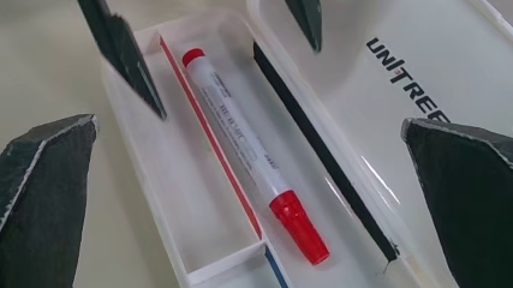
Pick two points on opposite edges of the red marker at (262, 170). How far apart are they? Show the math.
True size: about 13.0 cm
Edges: (185, 52), (321, 261)
Size in the image = sqrt((321 - 185)^2 + (261 - 52)^2) = 249 px
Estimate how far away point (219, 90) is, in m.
0.258
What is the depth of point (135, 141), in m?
0.240
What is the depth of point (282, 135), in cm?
24.1
